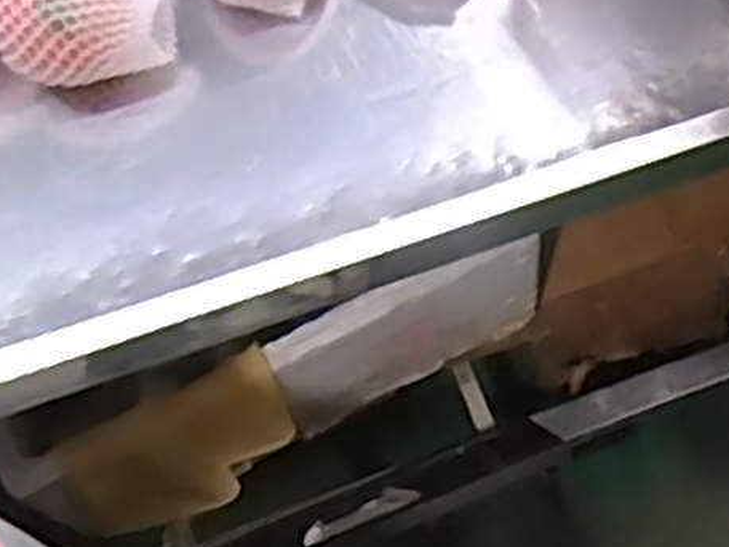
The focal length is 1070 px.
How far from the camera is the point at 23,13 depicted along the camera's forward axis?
64.9 centimetres

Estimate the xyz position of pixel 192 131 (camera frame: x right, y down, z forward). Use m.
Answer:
(-0.104, -0.087, 0.671)

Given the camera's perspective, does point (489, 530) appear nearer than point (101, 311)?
No

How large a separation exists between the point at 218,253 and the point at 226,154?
0.069 m

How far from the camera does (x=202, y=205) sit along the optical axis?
64.5 centimetres

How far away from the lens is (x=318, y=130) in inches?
26.06

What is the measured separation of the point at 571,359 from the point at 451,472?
275 mm

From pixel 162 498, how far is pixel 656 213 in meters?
0.595

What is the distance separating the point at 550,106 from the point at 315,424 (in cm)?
56.9

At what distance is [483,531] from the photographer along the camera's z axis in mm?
1160

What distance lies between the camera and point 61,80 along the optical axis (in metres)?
0.669

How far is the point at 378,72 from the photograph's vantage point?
0.673 metres

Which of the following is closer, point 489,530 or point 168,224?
point 168,224

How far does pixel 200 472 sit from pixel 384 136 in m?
0.460

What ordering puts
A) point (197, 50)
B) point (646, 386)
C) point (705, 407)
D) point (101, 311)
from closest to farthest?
point (101, 311), point (197, 50), point (646, 386), point (705, 407)

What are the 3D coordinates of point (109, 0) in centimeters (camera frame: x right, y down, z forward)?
(-15.1, -16.4, 66.0)

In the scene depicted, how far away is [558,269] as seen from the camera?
46.25 inches

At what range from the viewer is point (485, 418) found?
3.751 feet

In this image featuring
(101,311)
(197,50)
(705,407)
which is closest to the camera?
(101,311)

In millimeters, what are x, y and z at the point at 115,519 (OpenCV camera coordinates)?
(-217, 216, 970)

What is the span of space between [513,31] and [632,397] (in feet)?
1.886

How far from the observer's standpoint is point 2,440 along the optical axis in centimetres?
95.8
